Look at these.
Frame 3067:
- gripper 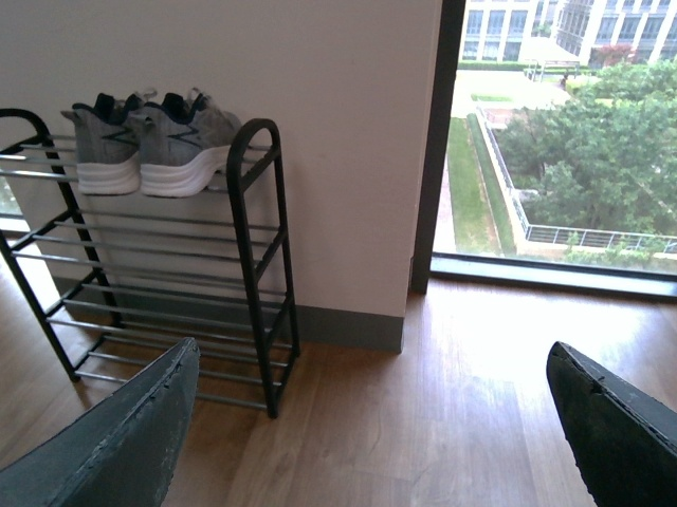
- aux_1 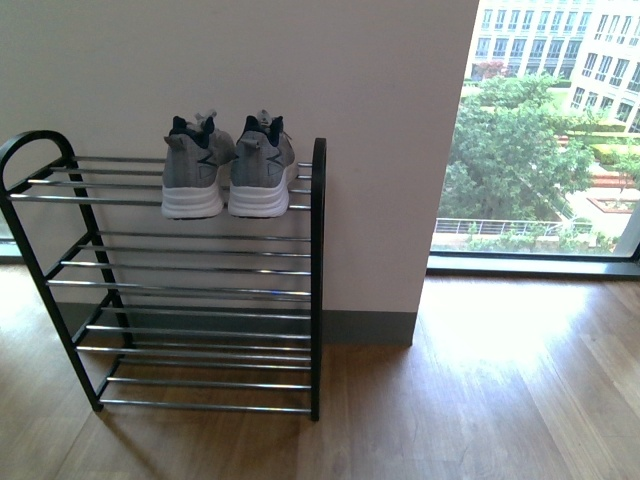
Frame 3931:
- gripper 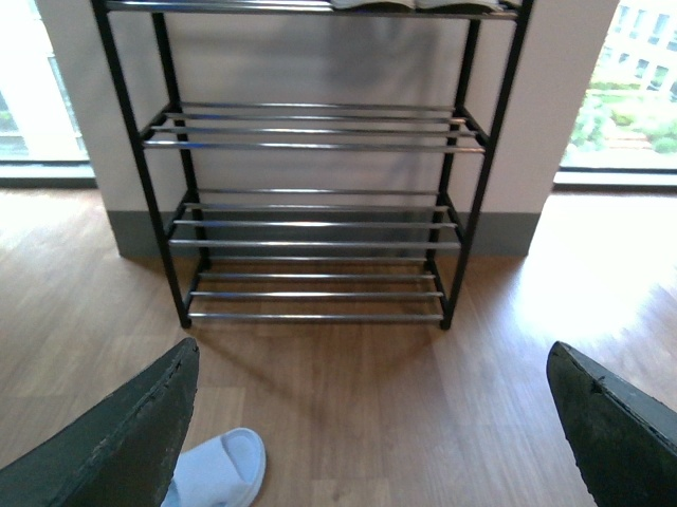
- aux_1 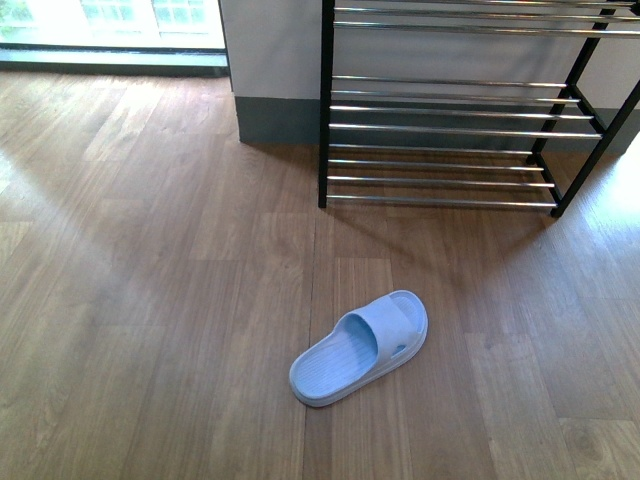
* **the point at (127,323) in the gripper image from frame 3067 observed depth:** 113 cm
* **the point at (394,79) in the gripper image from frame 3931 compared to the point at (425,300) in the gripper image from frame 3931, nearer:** the point at (394,79) in the gripper image from frame 3931
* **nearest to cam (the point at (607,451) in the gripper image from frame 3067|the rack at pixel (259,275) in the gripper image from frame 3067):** the point at (607,451) in the gripper image from frame 3067
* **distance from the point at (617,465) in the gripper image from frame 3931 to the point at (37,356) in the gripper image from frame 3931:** 85 cm
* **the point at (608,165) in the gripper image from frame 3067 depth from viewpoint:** 106 cm
